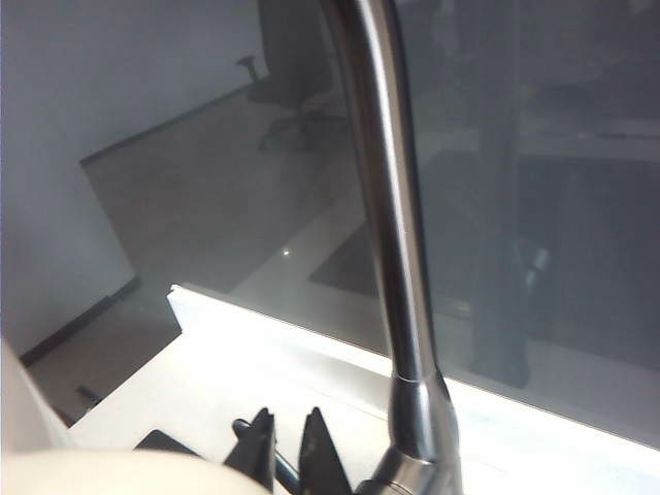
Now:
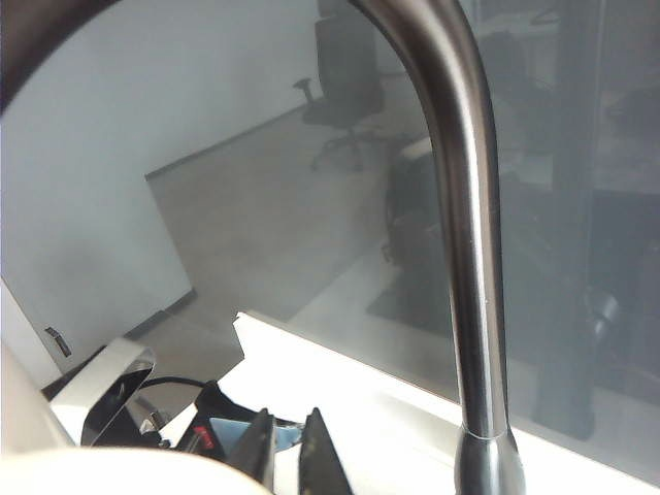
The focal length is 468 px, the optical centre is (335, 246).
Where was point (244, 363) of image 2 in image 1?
[182, 338]
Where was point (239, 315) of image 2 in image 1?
[173, 287]
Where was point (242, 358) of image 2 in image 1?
[180, 333]
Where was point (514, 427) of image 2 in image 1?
[449, 378]
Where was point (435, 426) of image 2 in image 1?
[376, 385]
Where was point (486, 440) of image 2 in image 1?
[415, 383]
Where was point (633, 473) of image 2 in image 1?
[565, 416]
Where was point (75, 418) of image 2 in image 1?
out of view
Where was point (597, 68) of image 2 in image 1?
out of view
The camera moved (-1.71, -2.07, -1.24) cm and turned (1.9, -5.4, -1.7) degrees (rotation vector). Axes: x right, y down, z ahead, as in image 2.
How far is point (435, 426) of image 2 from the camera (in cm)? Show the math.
In image 1: (376, 385)
Lens distortion: small
Without the rotation = (376, 385) rotated by (-1.9, 5.4, 1.7) degrees = (417, 406)
Parallax in y = 406 − 426 = -20 px
Pixels from centre = 406 − 246 = 160 px
Depth = (focal length × move down − pixels from centre × move ahead) / parallax = (468 × (-2.07) − 160 × (-1.24)) / (-20) = (-968.76 − (-198.4)) / (-20) = -770.36 / (-20) = 38.5 cm
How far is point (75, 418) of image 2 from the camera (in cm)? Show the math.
In image 1: out of view, so can't triangulate
Depth by eye ≈ 24.1 cm
